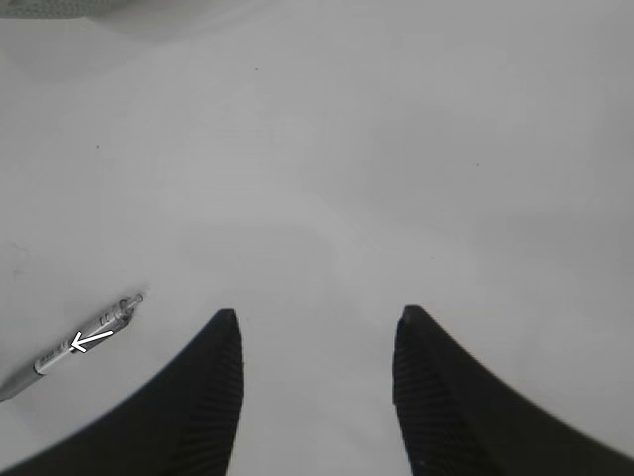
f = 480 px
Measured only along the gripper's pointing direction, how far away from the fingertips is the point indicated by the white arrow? around 6.7 inches
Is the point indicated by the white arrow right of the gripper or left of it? left
